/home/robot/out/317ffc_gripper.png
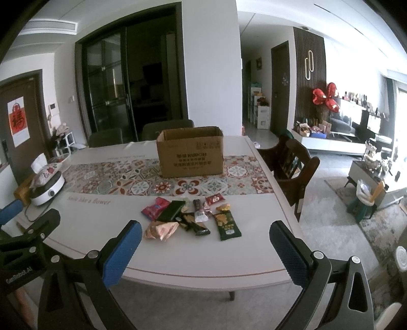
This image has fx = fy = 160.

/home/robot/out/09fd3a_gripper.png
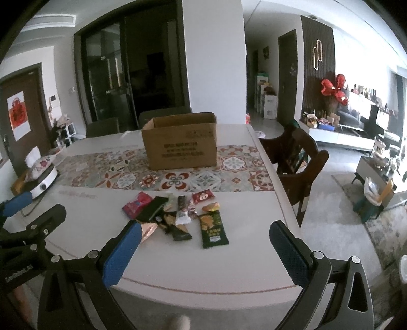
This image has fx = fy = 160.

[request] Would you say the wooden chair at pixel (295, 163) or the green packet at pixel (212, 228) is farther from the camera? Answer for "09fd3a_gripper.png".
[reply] wooden chair
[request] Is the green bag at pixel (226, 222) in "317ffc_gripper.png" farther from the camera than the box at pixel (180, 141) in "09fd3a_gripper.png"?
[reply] No.
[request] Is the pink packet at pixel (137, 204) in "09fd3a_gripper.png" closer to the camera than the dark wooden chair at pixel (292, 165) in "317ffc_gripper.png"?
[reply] Yes.
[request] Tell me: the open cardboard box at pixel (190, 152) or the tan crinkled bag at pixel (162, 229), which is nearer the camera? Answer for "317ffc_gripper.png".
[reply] tan crinkled bag
